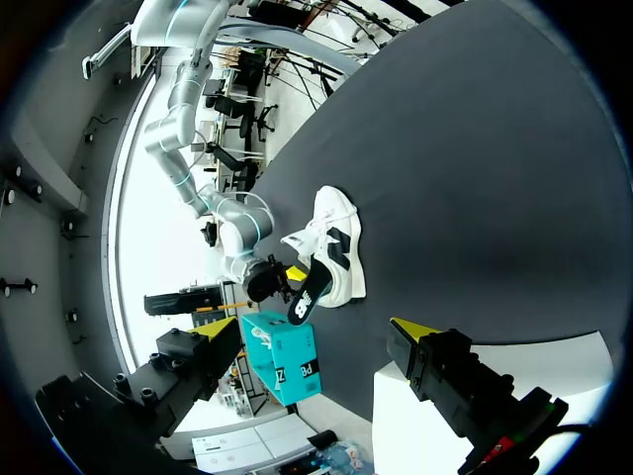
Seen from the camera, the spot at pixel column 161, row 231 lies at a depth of 271.5 cm.
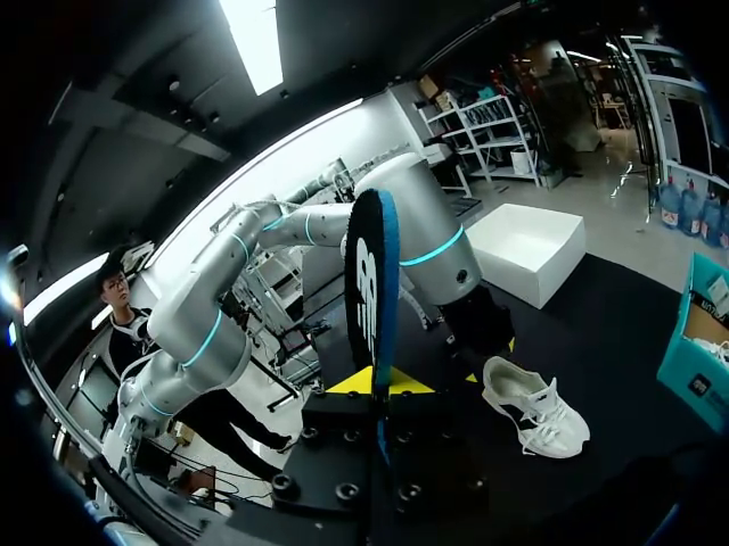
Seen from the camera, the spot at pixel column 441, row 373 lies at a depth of 59.1 cm.
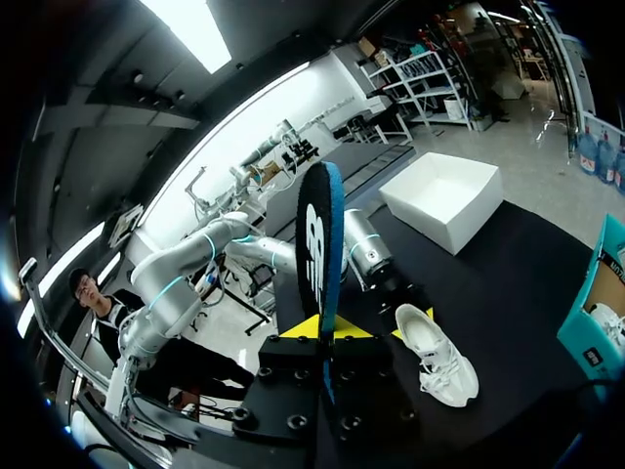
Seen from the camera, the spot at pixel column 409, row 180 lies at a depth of 79.4 cm.
